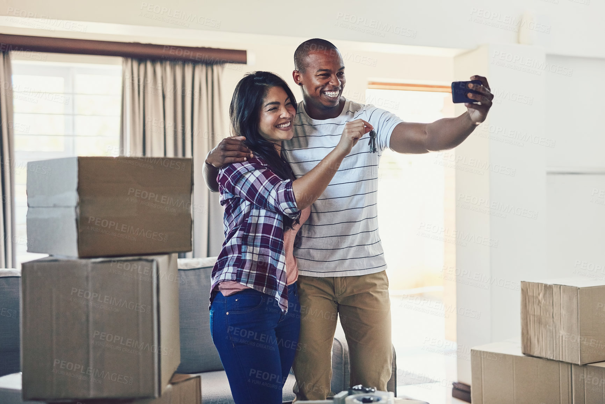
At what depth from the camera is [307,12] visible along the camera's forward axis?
7.88 ft

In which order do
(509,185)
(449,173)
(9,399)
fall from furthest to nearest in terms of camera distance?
(449,173) > (509,185) > (9,399)

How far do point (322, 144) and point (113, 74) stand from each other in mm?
2586

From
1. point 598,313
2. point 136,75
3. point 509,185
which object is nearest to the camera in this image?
point 598,313

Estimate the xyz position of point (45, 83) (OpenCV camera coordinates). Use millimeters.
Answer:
(-1788, -822, 3529)

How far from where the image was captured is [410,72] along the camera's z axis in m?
4.09

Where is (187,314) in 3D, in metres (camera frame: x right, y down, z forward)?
(-0.52, 0.51, 2.29)

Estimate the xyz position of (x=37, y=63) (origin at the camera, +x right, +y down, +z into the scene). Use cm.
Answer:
(-180, -95, 346)

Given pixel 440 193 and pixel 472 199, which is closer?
pixel 472 199

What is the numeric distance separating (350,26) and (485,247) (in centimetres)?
134

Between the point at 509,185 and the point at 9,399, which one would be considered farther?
the point at 509,185

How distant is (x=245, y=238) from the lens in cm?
135

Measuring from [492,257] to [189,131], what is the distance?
2.08m

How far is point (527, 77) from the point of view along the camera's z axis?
2729mm

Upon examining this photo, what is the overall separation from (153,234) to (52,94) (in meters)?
2.96

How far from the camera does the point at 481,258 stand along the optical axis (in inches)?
107

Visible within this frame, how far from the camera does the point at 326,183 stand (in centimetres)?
129

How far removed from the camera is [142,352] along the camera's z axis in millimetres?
1026

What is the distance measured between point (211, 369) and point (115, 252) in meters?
1.40

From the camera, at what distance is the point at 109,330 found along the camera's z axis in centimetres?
102

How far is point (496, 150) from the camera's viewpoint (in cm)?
268

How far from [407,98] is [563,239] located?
2.73m

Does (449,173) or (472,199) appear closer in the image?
(472,199)
